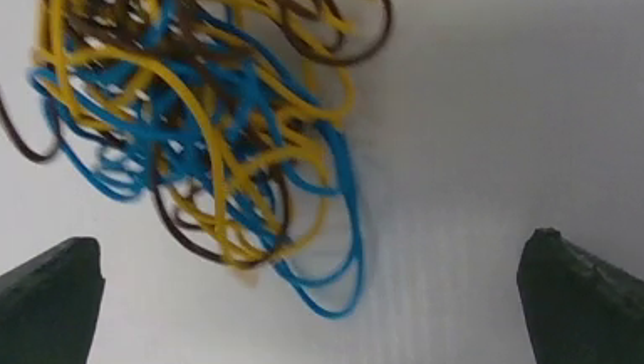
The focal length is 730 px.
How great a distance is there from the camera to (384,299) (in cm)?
16.9

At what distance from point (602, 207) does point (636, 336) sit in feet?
0.16

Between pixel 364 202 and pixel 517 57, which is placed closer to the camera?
pixel 517 57

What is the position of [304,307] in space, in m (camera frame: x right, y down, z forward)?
(-0.005, 0.031, 0.182)

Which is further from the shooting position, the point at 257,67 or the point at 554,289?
the point at 257,67

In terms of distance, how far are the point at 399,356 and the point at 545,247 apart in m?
0.05

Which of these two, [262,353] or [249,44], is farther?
[262,353]

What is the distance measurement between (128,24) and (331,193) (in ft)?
0.20

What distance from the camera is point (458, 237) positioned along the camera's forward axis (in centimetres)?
15.8

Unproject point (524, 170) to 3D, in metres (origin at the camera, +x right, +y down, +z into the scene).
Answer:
(0.042, -0.003, 0.150)

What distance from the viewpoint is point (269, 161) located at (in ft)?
0.54

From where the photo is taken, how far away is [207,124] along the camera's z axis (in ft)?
0.50

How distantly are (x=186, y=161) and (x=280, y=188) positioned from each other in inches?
0.93

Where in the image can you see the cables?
(193,88)

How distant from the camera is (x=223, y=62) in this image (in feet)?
0.52

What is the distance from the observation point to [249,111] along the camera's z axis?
157 millimetres

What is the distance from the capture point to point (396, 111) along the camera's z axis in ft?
0.54

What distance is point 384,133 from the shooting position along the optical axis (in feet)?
0.54
